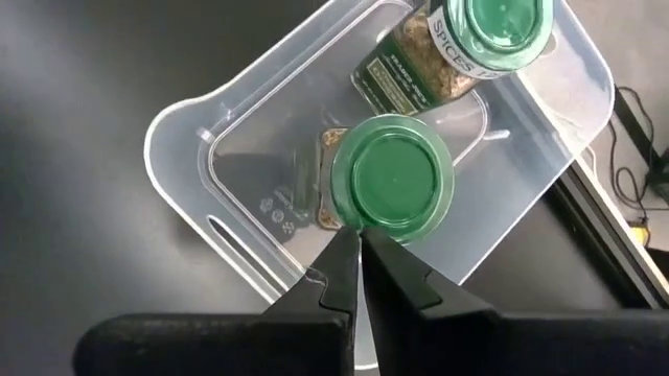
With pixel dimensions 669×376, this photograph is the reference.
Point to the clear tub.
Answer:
(199, 179)

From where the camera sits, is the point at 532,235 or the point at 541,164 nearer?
the point at 541,164

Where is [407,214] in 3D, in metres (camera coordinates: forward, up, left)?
(0.117, -0.010, -0.025)

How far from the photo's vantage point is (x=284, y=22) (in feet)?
0.702

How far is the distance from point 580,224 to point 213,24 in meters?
0.303

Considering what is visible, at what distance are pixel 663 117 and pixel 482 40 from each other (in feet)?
6.231

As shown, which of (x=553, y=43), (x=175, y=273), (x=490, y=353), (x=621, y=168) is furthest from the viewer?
(x=621, y=168)

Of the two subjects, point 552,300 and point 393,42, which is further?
point 552,300

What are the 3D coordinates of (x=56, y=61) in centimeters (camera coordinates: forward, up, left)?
(18.6, 6.9, 15.2)

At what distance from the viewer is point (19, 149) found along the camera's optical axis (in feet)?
0.600

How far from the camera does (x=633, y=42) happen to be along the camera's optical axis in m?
1.387

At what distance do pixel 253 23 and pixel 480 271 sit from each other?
23.2cm

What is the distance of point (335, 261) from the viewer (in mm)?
79

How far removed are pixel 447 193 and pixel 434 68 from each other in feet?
0.182

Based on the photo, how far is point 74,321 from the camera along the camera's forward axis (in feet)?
0.623

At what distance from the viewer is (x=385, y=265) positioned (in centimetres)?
7.7

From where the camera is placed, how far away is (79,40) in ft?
0.618

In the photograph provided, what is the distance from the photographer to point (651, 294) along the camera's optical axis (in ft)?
0.888
